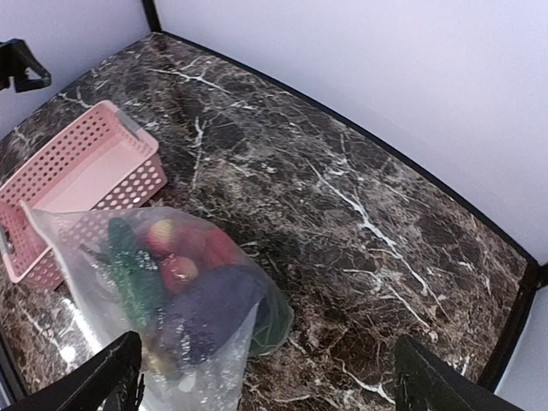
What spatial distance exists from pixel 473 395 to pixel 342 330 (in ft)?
1.009

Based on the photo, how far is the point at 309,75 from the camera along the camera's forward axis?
53.5 centimetres

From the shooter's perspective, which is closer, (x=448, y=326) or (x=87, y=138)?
(x=448, y=326)

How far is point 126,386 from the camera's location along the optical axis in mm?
81

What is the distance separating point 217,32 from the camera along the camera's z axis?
0.632m

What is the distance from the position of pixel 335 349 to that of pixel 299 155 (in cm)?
30.3

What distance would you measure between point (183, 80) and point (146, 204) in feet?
1.066

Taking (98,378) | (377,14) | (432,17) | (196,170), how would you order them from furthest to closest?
(196,170), (377,14), (432,17), (98,378)

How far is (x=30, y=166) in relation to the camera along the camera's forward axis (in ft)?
1.323

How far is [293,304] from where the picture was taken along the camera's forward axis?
1.172 ft

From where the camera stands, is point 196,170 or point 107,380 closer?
point 107,380

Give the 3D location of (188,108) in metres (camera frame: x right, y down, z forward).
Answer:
(-0.154, -0.195, 0.551)

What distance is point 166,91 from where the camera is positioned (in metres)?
0.588

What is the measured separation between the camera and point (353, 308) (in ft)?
1.150

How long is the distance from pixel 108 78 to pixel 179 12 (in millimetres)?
270

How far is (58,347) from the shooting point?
32.3cm

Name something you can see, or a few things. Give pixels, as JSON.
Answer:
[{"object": "dark purple eggplant", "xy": [210, 312]}]

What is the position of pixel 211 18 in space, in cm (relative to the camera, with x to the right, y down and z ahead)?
(-13.1, -45.6, 60.5)
